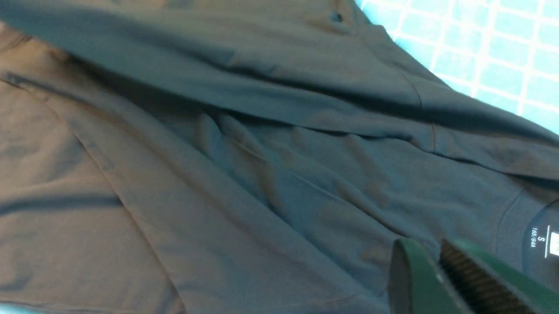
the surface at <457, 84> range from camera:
43.7 cm
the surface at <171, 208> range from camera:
38.5 cm
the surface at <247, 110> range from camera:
42.9 cm
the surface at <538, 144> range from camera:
40.4 cm
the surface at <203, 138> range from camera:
41.7 cm
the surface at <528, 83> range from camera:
44.0 cm
